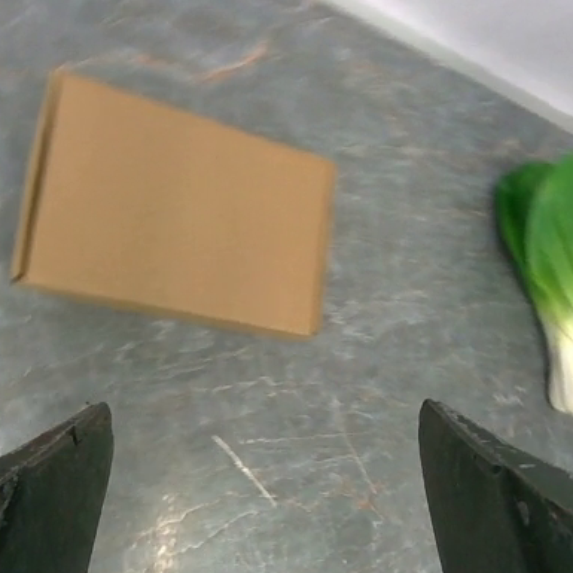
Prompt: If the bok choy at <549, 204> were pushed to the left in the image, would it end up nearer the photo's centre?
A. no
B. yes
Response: B

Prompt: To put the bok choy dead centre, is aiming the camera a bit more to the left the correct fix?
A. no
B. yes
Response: A

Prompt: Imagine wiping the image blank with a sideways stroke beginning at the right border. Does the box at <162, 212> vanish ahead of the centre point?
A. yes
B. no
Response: B

